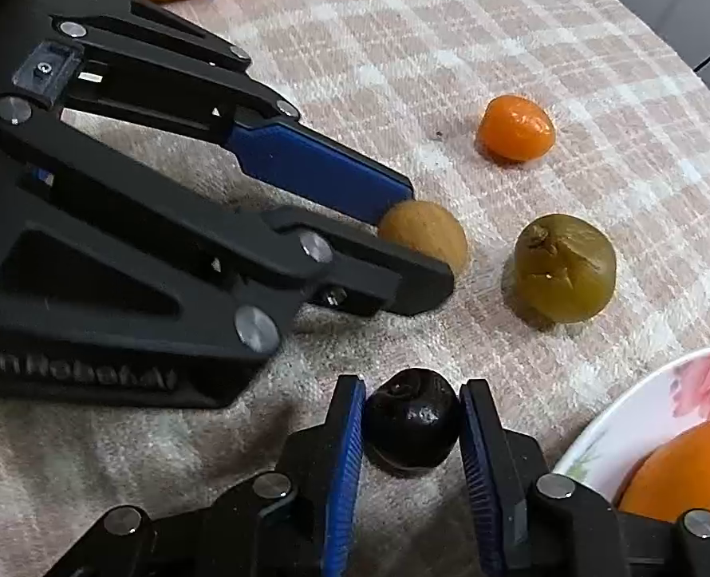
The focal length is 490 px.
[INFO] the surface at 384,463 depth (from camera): 129 millimeters
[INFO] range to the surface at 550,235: 135 millimeters
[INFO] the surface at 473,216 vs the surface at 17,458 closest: the surface at 17,458
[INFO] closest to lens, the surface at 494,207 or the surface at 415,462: the surface at 415,462
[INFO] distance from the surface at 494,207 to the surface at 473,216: 9 millimeters
